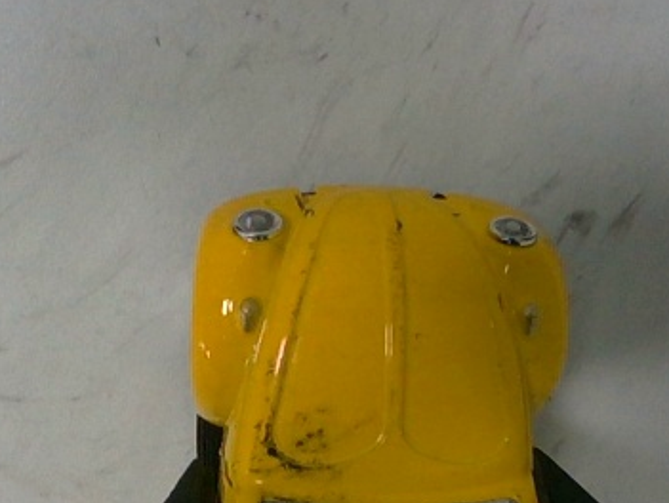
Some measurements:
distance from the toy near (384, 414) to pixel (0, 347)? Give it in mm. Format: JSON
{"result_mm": 60}
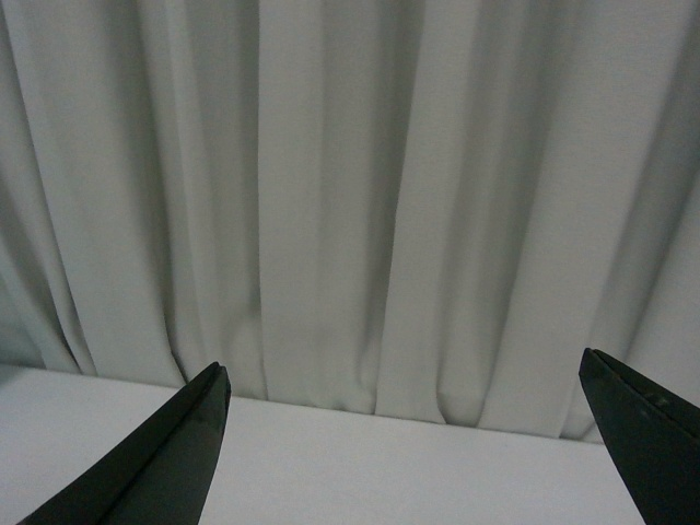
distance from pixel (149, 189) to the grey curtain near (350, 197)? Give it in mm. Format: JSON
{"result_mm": 228}
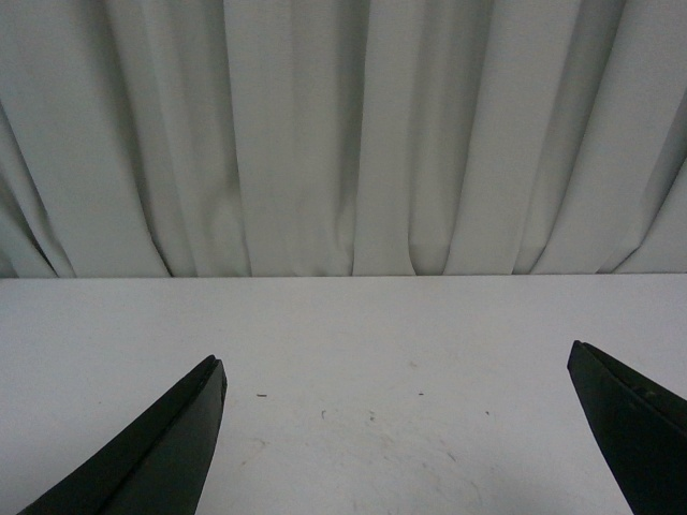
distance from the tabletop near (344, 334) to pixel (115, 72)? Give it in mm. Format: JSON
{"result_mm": 391}
